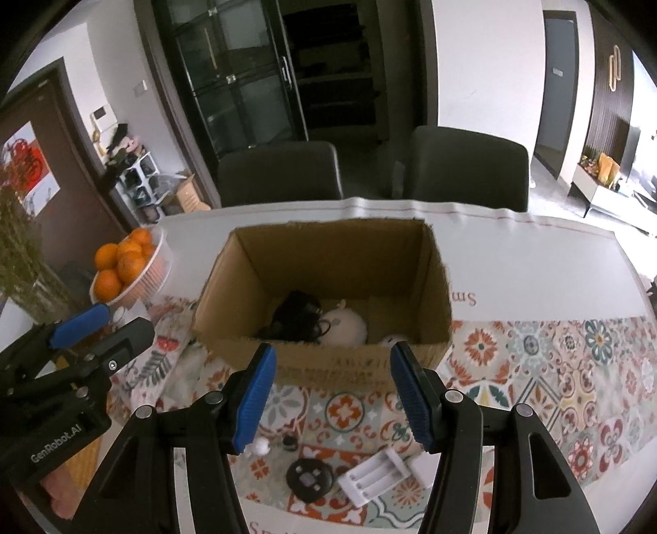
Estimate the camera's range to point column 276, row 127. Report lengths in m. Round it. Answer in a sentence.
I'd estimate 1.3 meters.

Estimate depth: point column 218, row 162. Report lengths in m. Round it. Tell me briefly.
Close to 1.5 meters.

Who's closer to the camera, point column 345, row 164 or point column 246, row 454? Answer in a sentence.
Point column 246, row 454 is closer to the camera.

